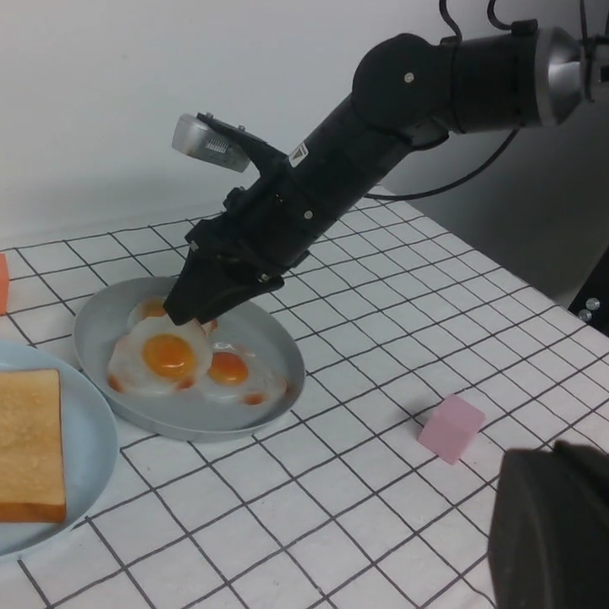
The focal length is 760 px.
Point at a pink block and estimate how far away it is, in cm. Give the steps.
Position in the image: (457, 419)
Edge pixels: (434, 452), (468, 403)
Span in pixels = √((468 − 434)² + (452 − 403)²) = 60 px
Real span ≈ 5.2 cm
Distance = focal length × real span ÷ span in pixels = 760 × 5.2 ÷ 60 = 65.9 cm
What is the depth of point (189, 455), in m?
0.56
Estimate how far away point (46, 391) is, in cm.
54.4
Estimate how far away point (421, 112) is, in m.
0.46
